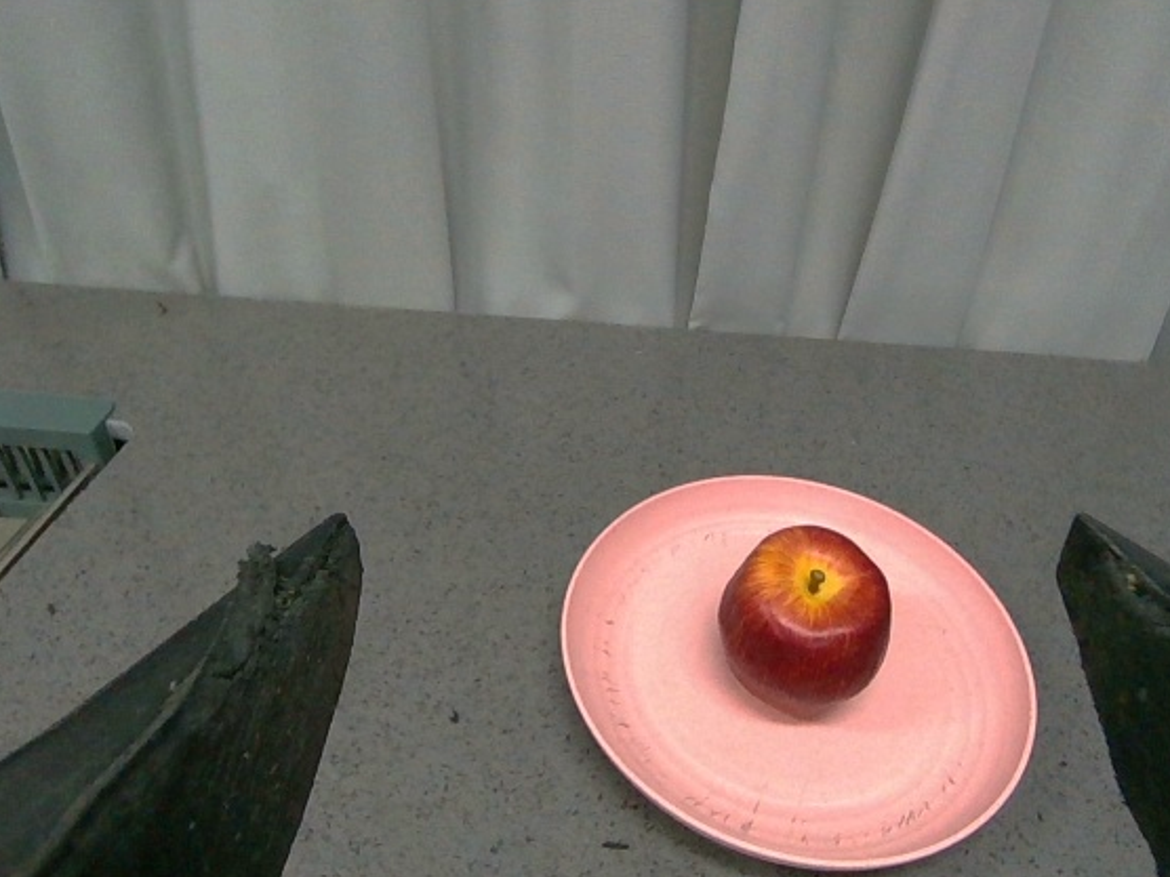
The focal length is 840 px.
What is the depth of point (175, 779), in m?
0.065
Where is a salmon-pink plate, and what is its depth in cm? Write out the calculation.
Pixel: (884, 781)
Endpoints: (580, 563), (1016, 782)
Size in the image = √((1016 - 580)² + (782 - 563)²) = 488 px
Actual size ≈ 22.3 cm
Depth = focal length · actual size / size in the image = 840 · 22.3 / 488 = 38.4 cm
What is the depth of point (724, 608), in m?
0.392
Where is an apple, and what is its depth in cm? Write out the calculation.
Pixel: (804, 608)
Endpoints: (751, 690), (863, 551)
Size in the image = √((863 - 751)² + (690 - 551)²) = 179 px
Actual size ≈ 8.2 cm
Depth = focal length · actual size / size in the image = 840 · 8.2 / 179 = 38.5 cm
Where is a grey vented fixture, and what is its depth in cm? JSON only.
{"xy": [24, 449], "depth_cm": 57.9}
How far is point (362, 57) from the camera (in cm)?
61.9
